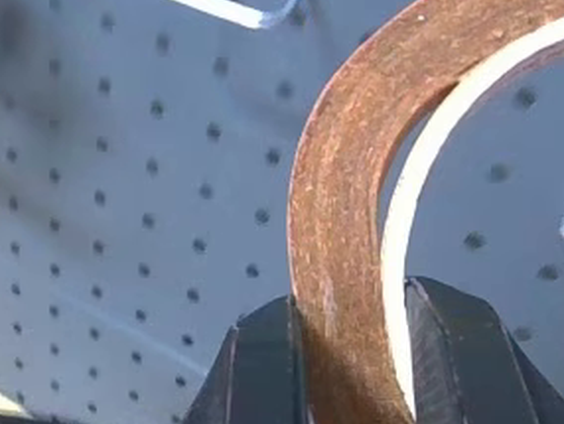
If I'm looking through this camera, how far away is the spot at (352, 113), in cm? Approximately 10.8 centimetres
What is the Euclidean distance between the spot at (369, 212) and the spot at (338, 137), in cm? Approximately 1.2 centimetres
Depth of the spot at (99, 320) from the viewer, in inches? Approximately 14.5 inches
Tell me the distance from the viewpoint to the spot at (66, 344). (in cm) Approximately 38.8 centimetres
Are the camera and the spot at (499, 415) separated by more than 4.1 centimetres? Yes
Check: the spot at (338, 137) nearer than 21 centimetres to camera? Yes
